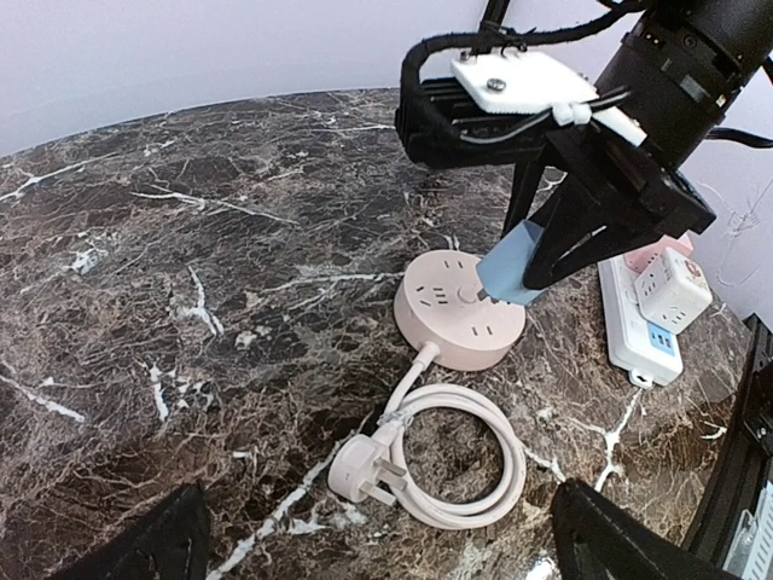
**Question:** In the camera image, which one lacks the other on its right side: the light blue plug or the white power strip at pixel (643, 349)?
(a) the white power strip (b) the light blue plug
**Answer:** (a) the white power strip

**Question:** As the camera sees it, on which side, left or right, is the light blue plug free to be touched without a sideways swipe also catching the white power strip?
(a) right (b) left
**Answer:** (b) left

